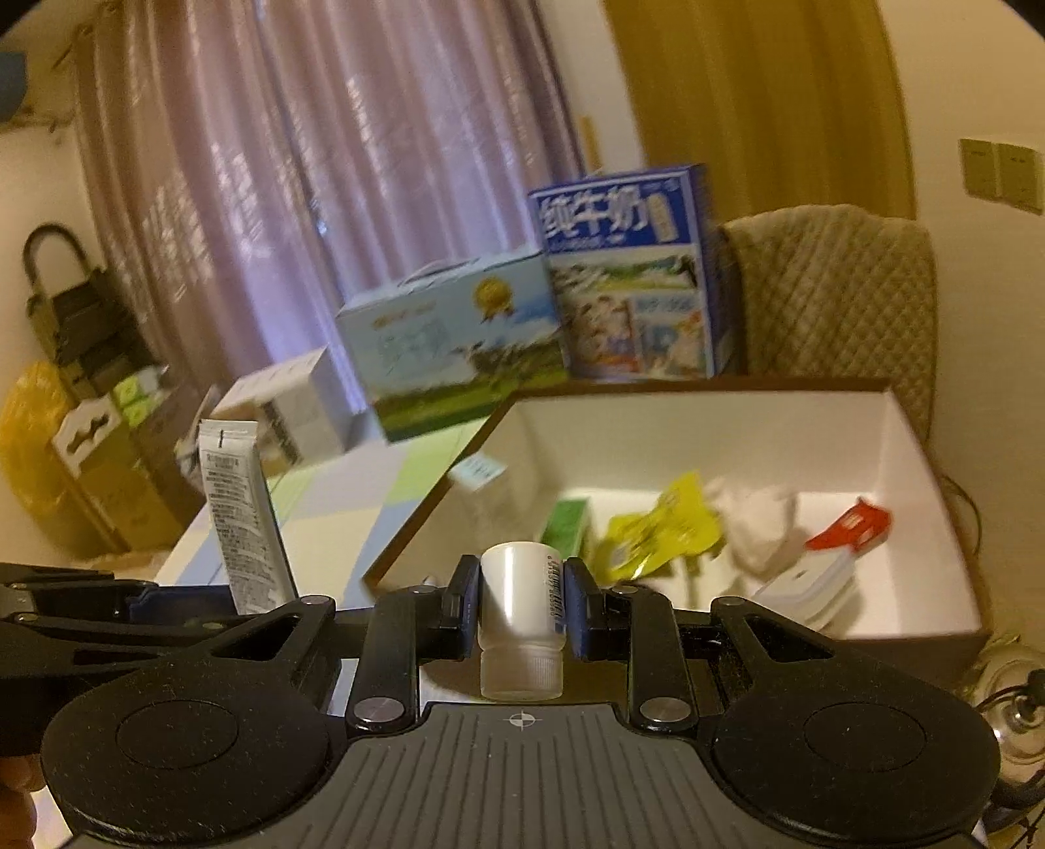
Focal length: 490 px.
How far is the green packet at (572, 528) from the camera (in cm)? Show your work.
Physical span ~ 3.7 cm
Edge pixels: (546, 522), (593, 533)
Apparent span = sqrt((593 - 546)**2 + (533 - 522)**2) = 48 px
Depth = focal length * physical span / apparent span = 490 * 3.7 / 48 = 37.8 cm
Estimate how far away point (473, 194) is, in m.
1.37
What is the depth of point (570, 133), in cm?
121.8
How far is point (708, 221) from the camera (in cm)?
52.6
